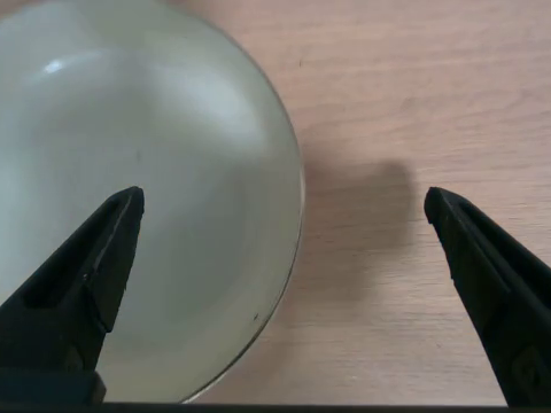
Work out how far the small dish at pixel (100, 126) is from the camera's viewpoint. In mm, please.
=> ~148 millimetres.
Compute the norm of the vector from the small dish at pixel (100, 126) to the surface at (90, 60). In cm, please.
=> ~2.6 centimetres.
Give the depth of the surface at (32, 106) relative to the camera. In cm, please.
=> ~14.5 centimetres.
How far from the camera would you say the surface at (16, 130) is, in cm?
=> ~14.5 centimetres.
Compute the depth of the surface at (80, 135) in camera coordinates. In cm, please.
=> ~14.9 centimetres.
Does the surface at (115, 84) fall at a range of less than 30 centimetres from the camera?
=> Yes.
